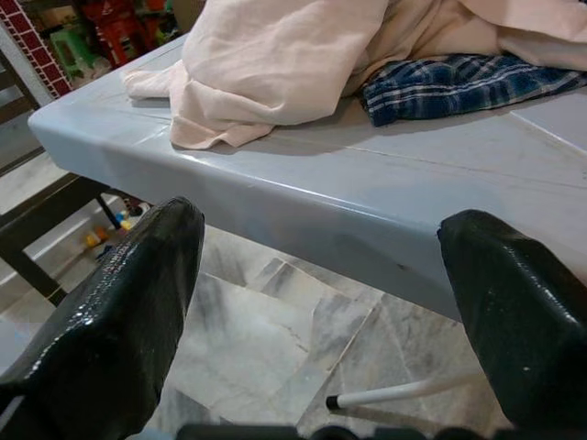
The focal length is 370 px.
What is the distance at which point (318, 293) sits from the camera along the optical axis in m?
1.038

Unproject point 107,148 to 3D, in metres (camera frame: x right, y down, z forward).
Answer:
(-0.120, -0.045, 0.242)

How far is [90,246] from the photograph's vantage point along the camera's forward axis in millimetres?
1415

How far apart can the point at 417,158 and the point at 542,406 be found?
0.370ft

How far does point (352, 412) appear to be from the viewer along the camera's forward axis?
0.798 m

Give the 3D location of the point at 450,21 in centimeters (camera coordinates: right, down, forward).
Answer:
(8.4, -10.4, 19.8)

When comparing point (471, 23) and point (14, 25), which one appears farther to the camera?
point (14, 25)

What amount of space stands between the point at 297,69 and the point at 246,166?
5.3 centimetres

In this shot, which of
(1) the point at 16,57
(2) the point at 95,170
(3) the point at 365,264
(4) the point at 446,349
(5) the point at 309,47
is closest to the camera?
(3) the point at 365,264

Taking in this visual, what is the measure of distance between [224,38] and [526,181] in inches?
6.24

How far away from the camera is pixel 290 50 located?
0.595 feet

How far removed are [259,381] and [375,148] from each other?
843 millimetres

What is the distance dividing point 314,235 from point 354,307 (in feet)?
2.812

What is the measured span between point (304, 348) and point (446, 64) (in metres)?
0.845

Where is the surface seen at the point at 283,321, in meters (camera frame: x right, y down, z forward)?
(-0.026, 0.279, 0.999)

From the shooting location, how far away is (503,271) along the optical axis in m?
0.074

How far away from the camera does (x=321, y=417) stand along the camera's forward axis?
0.804 metres

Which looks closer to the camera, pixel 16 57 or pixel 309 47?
pixel 309 47

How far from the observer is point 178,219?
0.086 m

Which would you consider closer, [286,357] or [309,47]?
[309,47]

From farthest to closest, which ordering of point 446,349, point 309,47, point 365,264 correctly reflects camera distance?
point 446,349 > point 309,47 > point 365,264

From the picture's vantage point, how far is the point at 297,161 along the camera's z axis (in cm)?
17.7

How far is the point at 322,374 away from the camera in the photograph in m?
0.870
